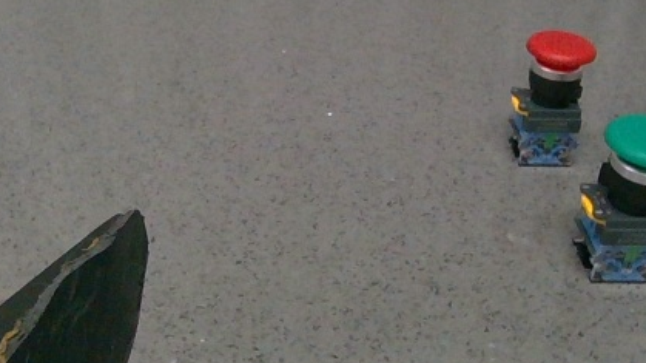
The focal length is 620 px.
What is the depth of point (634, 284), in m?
0.293
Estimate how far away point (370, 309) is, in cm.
27.8
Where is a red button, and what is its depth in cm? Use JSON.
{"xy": [566, 51], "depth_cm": 34.2}
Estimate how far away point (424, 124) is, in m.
0.417
